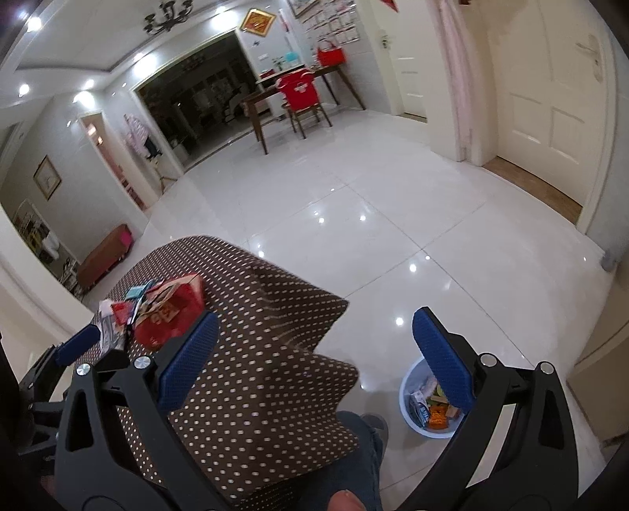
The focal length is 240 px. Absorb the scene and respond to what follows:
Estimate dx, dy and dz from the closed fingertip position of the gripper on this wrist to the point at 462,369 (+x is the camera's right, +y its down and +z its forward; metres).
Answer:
(0.052, 0.009, -0.062)

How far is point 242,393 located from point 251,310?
9.4 cm

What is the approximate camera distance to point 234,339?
23.6cm

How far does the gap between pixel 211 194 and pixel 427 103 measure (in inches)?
90.99

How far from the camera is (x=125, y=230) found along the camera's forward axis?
2.428 metres

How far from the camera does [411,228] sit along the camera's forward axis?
3.873ft

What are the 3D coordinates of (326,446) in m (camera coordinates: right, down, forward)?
(0.012, 0.221, 0.196)

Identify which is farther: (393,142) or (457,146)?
(393,142)

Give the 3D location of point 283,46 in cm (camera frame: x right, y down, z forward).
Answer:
(-55.7, -351.3, 322.7)

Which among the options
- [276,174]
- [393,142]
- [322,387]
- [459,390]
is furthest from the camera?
[276,174]

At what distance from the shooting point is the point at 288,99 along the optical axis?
2338mm

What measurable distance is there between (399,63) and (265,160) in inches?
71.96

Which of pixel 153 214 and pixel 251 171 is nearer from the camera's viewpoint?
pixel 251 171

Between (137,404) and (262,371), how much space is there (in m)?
0.170

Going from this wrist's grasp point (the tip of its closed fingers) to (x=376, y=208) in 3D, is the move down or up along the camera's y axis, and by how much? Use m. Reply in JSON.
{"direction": "up", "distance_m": 0.244}

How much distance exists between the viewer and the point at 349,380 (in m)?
0.280

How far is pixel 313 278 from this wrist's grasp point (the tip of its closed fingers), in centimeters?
105.9

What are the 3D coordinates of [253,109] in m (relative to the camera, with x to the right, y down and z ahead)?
(-0.731, -1.610, 2.518)

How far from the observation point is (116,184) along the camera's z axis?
2.389m

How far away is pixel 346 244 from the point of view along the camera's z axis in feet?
4.142

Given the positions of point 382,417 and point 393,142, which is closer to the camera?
point 382,417

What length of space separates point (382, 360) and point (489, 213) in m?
0.933

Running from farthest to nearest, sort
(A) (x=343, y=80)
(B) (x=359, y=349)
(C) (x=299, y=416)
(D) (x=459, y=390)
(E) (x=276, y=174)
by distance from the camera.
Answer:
1. (A) (x=343, y=80)
2. (E) (x=276, y=174)
3. (B) (x=359, y=349)
4. (C) (x=299, y=416)
5. (D) (x=459, y=390)

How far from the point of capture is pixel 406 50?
5.349ft

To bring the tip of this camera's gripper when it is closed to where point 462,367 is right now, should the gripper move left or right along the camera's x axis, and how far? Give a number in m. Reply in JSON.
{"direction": "right", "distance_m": 0.052}

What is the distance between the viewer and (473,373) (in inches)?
2.50

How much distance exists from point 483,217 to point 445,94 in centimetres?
80.0
